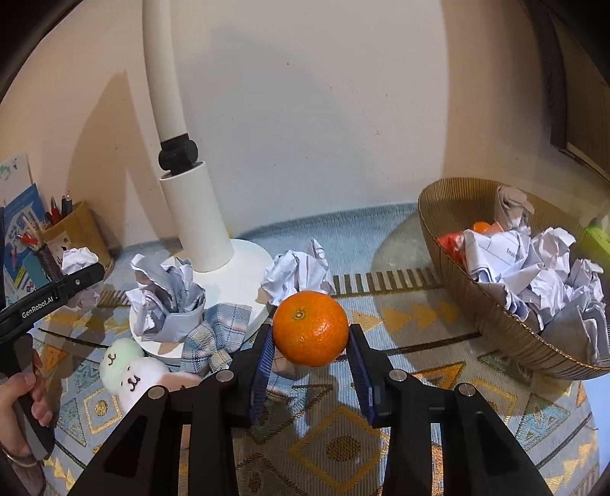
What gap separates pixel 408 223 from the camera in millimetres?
260

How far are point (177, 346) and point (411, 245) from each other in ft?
0.791

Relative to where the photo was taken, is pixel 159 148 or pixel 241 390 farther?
pixel 159 148

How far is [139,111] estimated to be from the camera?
0.178m

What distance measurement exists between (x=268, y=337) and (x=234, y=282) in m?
0.104

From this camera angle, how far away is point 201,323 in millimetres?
147

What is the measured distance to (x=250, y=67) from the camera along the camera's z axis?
0.548ft

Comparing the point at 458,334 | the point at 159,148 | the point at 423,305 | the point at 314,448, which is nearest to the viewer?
the point at 314,448

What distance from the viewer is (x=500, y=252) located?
109mm

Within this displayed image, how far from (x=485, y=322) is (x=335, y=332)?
3.94 inches

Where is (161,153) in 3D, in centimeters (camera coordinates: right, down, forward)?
(-12.4, -9.7, 15.7)

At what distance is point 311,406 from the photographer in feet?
0.398

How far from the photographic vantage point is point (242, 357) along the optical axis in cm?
8.7

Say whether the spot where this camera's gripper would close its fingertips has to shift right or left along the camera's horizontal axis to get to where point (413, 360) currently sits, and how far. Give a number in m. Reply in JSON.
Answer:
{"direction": "right", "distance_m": 0.070}

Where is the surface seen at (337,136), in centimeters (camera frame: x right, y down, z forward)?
(3.2, -13.6, 21.8)

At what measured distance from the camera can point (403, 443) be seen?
4.5 centimetres

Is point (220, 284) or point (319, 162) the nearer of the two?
point (220, 284)

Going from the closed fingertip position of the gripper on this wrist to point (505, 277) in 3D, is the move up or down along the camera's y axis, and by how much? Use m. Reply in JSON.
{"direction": "up", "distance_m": 0.030}

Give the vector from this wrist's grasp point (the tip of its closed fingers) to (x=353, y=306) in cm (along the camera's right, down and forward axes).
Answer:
(3.5, -0.5, 5.1)

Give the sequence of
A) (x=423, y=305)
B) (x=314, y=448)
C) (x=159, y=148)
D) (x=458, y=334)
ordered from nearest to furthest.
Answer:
(x=314, y=448), (x=458, y=334), (x=423, y=305), (x=159, y=148)

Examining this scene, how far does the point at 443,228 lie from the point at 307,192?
15.8 centimetres

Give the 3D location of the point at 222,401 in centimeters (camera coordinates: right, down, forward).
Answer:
(-2.7, 4.3, 6.3)

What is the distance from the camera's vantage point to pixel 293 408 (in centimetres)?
12.1

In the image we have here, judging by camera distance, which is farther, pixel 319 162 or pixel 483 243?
pixel 319 162

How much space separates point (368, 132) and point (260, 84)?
0.403 ft

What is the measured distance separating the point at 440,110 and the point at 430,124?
23 millimetres

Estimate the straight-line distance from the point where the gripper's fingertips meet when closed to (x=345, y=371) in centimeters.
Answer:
3.9
